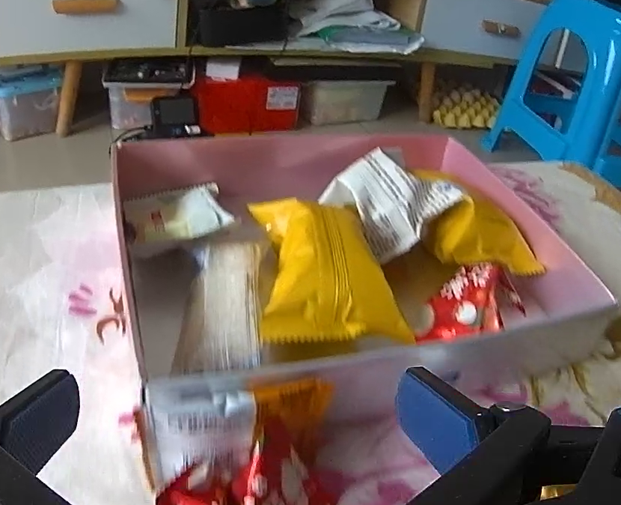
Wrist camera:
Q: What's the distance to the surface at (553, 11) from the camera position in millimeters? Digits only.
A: 1116
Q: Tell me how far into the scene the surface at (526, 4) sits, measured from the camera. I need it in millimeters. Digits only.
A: 1241
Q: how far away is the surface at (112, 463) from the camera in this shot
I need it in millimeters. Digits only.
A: 210
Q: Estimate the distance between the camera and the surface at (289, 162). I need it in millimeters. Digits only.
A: 378
